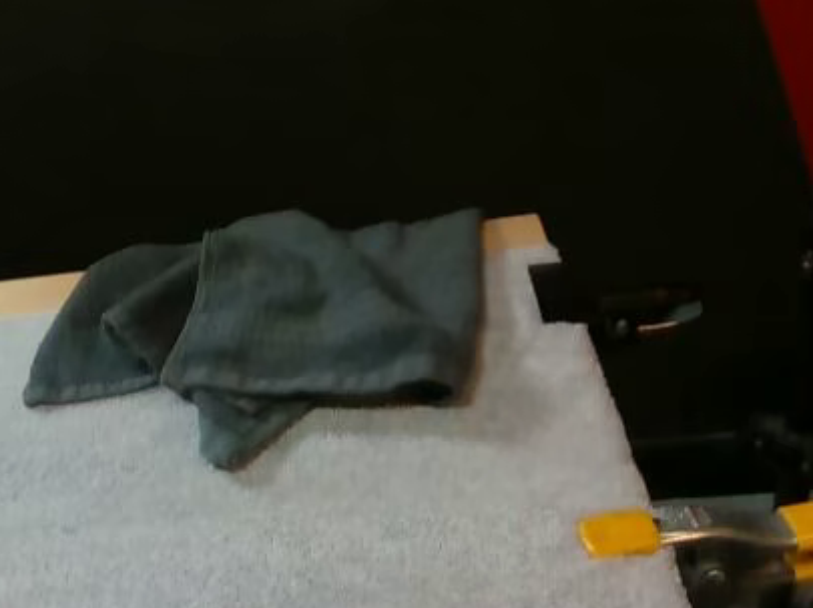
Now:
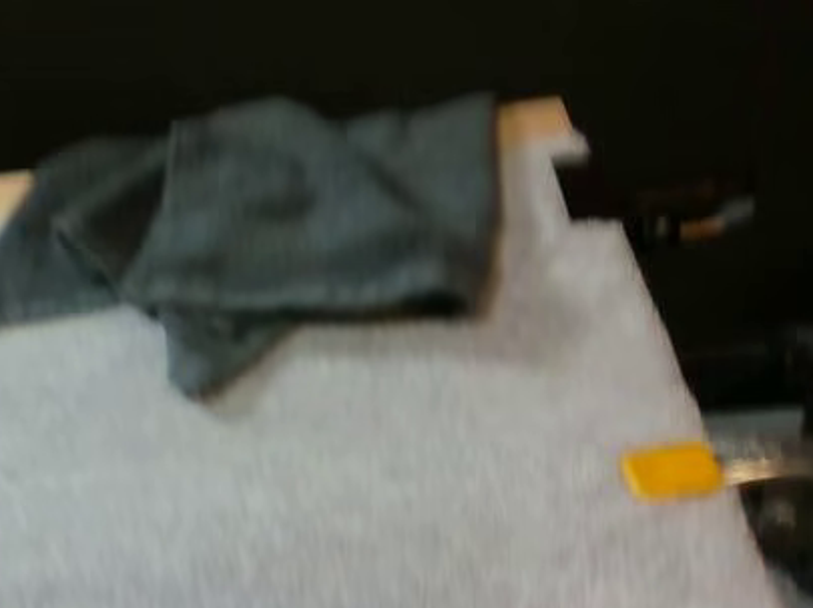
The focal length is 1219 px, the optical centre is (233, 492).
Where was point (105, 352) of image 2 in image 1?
[146, 427]
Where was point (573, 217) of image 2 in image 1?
[544, 318]
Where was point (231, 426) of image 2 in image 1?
[254, 492]
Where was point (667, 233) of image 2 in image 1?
[626, 333]
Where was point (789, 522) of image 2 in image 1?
[719, 577]
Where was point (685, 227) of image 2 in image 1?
[642, 328]
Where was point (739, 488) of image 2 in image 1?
[674, 547]
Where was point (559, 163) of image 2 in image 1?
[534, 271]
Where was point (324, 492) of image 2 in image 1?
[332, 548]
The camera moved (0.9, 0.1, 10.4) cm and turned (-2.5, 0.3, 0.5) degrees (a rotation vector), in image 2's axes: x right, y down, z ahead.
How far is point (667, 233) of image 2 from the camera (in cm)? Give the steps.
Match in image 1: (626, 333)
Lens distortion: small
Without the rotation = (626, 333) rotated by (2.5, -0.3, -0.5) degrees = (620, 275)
Parallax in x = 620 - 667 = -47 px
Pixels from centre = 620 - 233 = 387 px
Depth = (focal length · move right - pixels from centre · move ahead) / parallax = (1219 · 0.9 - 387 · 10.4) / (-47) = (1097.1 - 4024.8) / (-47) = -2927.7 / (-47) = 62.3 cm
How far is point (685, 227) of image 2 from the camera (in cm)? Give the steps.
Match in image 1: (642, 328)
Lens distortion: small
Without the rotation = (642, 328) rotated by (2.5, -0.3, -0.5) degrees = (636, 270)
Parallax in x = 636 - 685 = -49 px
Pixels from centre = 636 - 233 = 403 px
Depth = (focal length · move right - pixels from centre · move ahead) / parallax = (1219 · 0.9 - 403 · 10.4) / (-49) = (1097.1 - 4191.2) / (-49) = -3094.1 / (-49) = 63.1 cm
